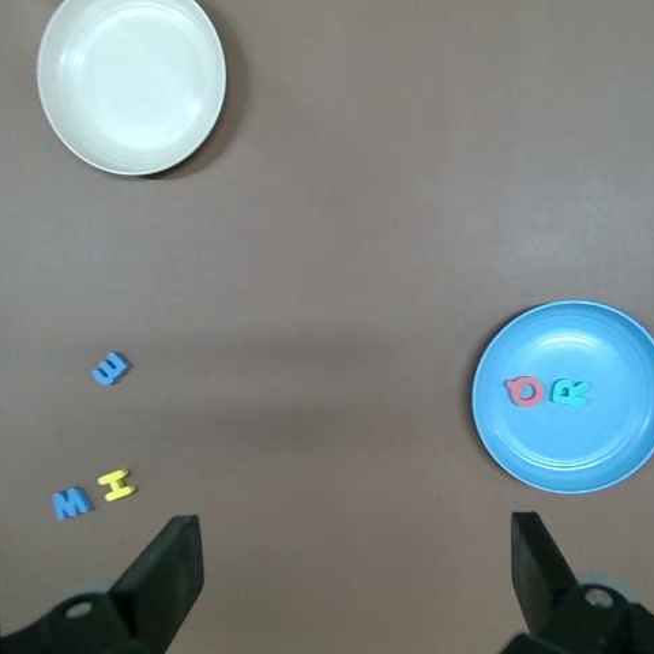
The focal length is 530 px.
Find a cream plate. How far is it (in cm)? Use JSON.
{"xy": [91, 128], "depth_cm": 55.8}
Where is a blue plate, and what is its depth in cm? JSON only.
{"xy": [620, 457], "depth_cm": 54.0}
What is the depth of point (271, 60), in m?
0.545
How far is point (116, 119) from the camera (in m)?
0.559
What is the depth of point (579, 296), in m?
0.543
